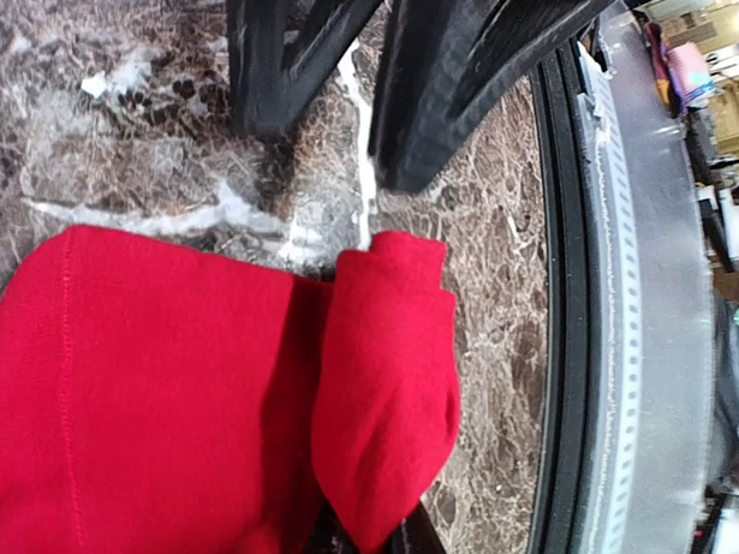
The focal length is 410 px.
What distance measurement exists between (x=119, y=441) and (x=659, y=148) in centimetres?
50.3

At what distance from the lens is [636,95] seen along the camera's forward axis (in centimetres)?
34.3

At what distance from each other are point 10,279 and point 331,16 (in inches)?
3.56

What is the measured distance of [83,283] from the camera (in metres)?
0.06

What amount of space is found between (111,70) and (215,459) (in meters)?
0.09

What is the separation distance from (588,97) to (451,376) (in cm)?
24.3

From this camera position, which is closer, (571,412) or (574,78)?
(571,412)

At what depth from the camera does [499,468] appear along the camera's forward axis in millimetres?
136

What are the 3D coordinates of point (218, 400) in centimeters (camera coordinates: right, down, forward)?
(-3.0, 2.5, 7.6)

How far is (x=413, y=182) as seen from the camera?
70mm

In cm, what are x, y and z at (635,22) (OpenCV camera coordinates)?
(44.5, -42.5, 50.0)

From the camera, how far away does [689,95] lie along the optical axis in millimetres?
443

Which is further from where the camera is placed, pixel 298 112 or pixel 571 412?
pixel 571 412

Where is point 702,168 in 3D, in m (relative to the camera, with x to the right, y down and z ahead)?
(0.573, -0.186, 0.534)

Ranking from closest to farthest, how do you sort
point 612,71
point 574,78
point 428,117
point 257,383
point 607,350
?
point 428,117 → point 257,383 → point 607,350 → point 574,78 → point 612,71

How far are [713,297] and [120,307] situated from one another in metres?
0.90

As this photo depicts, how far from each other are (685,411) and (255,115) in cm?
44.7

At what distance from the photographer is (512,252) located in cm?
15.5

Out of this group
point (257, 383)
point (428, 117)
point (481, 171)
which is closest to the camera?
point (428, 117)

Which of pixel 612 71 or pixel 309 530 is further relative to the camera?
pixel 612 71

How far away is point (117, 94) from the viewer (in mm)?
77

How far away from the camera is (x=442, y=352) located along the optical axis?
8.7cm

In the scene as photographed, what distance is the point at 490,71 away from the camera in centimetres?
6.5
